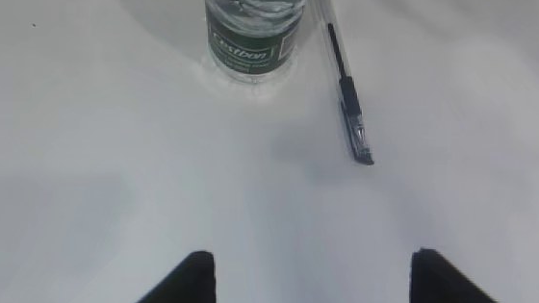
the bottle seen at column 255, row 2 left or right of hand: left
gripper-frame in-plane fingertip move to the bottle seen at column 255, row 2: left: 29 millimetres and up: 61 millimetres
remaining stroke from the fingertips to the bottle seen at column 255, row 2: 157 millimetres
